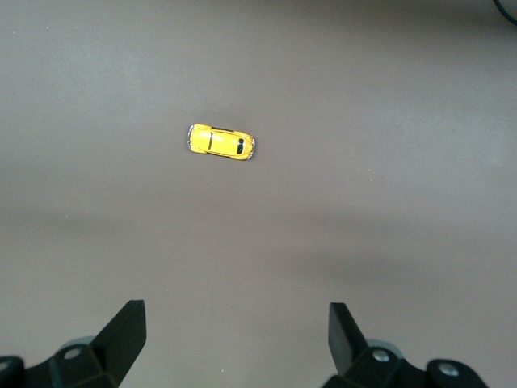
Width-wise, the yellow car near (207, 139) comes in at four centimetres.
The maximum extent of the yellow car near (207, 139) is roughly eleven centimetres.
